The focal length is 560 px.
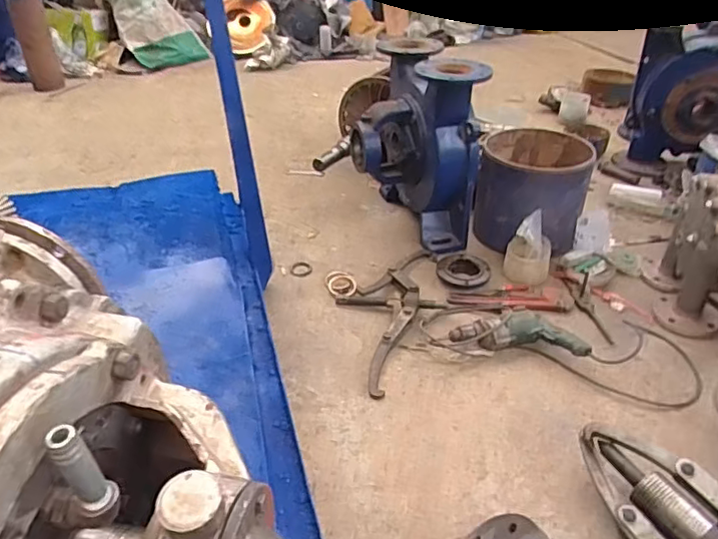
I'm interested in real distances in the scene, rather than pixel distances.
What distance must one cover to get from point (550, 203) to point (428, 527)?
914 mm

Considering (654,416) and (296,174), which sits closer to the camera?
(654,416)

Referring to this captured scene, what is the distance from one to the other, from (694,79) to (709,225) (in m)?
0.916

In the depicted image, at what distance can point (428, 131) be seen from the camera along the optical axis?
1.507 metres

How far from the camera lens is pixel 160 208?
1.394 metres

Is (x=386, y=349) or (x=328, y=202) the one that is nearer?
(x=386, y=349)

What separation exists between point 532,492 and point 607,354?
430mm

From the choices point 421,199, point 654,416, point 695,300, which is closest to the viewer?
point 654,416

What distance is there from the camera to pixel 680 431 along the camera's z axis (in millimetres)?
1134

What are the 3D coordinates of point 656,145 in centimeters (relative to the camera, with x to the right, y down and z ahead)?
(106.8, -44.5, 203.6)

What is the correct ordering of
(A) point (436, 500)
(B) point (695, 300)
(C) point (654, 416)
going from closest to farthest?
(A) point (436, 500) < (C) point (654, 416) < (B) point (695, 300)

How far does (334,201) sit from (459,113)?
0.570 meters

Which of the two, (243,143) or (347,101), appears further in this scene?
(347,101)

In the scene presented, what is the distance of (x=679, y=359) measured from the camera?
1.261m

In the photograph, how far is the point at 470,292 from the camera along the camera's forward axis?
147.1cm

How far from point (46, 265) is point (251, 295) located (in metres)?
0.474

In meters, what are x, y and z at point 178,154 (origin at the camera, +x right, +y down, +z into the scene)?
(-0.714, -0.454, 2.227)

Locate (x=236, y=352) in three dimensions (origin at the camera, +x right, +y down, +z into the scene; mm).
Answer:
(-218, 147, 1003)

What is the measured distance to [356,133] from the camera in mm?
1630

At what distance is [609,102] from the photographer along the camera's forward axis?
8.338 feet

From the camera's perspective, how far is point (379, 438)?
1113 millimetres

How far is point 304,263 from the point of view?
1.588 meters

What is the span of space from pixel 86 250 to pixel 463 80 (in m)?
0.982
